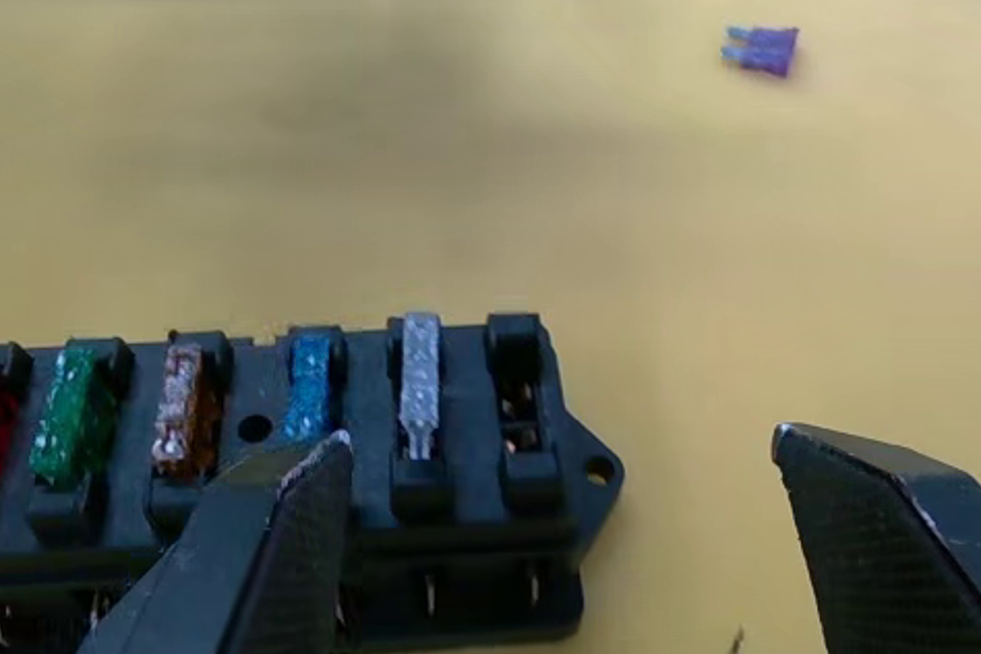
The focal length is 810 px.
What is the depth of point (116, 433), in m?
0.13
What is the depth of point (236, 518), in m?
0.07
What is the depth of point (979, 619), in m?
0.06
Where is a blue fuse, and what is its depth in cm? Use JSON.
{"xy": [309, 419], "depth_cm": 12.7}
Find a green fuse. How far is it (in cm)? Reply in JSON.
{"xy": [73, 437], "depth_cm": 12.1}
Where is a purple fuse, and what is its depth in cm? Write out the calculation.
Location: (764, 50)
Endpoints: (728, 38), (792, 54)
Size in the image = √((792 - 728)² + (54 - 38)²) = 66 px
True size ≈ 1.9 cm
Distance = focal length · true size / size in the image = 810 · 1.9 / 66 = 23.3 cm
